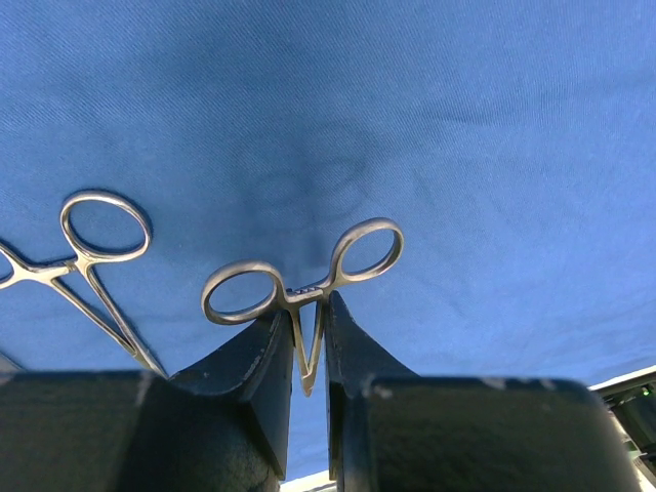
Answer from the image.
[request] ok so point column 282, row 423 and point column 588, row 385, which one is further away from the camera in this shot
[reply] Of point column 282, row 423 and point column 588, row 385, the one sitting further away is point column 588, row 385.
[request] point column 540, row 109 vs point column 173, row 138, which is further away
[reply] Between point column 540, row 109 and point column 173, row 138, the one lying at greater depth is point column 540, row 109.
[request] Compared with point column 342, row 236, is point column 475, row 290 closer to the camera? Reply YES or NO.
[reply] NO
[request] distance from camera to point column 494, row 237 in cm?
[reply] In camera coordinates, point column 494, row 237 has a depth of 18.0 cm.
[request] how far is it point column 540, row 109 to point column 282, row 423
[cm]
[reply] The distance separating point column 540, row 109 and point column 282, row 423 is roughly 12.8 cm.
